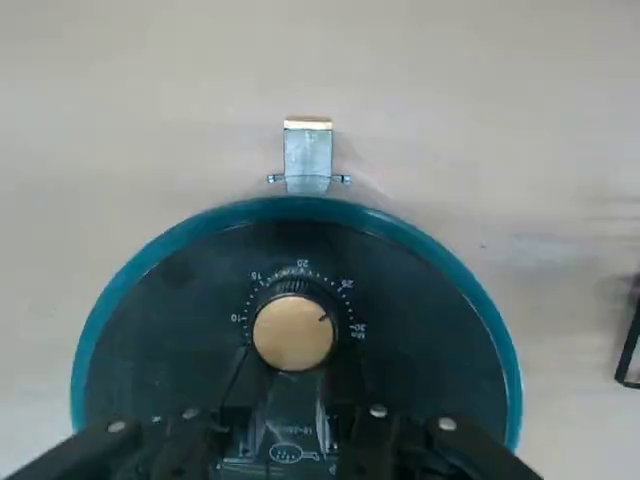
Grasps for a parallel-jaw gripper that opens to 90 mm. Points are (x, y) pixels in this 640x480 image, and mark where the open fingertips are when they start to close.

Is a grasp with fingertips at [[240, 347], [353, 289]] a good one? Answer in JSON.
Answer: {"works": true}

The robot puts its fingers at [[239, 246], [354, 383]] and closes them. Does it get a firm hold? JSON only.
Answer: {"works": true}

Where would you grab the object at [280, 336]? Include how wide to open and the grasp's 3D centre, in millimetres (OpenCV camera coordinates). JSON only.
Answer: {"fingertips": [[228, 306], [362, 332]], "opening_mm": 57, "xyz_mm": [-11, 32, 161]}

